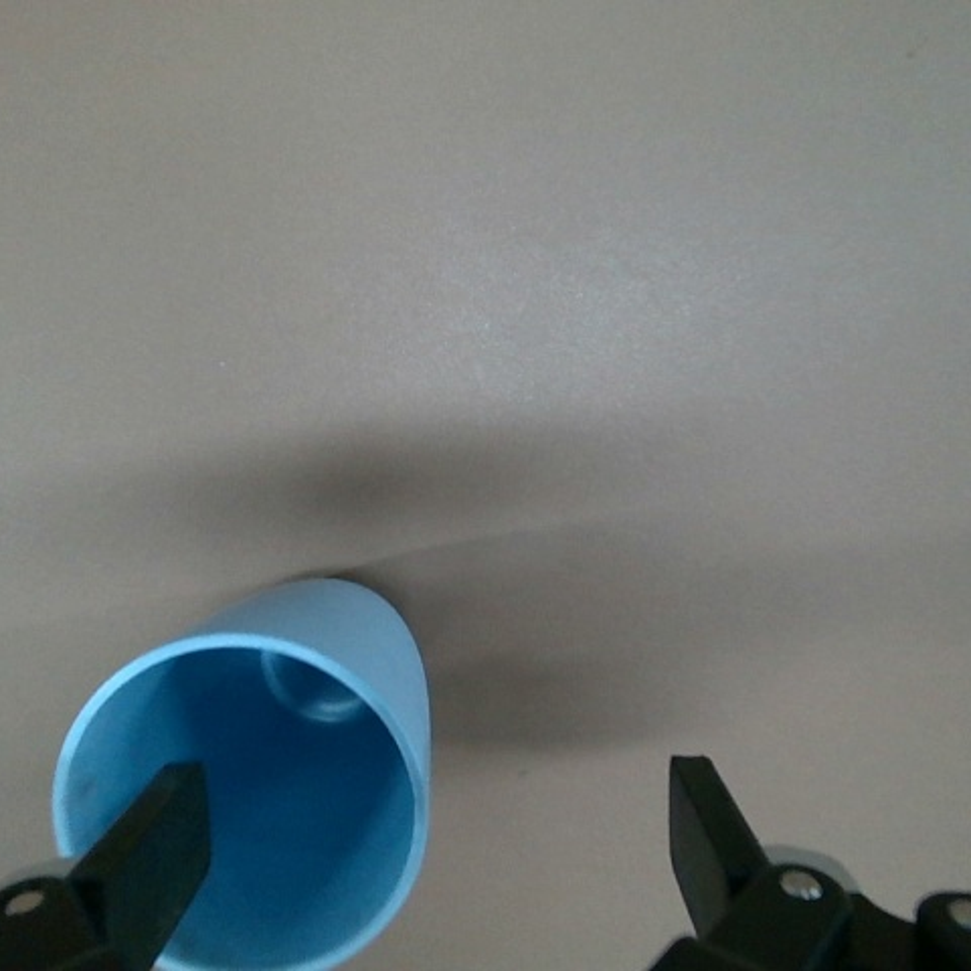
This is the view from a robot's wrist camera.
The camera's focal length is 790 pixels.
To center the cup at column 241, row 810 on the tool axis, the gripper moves 6.0 centimeters left and 3.8 centimeters down.
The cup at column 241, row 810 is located 8.9 centimeters from the end effector's fingertips.
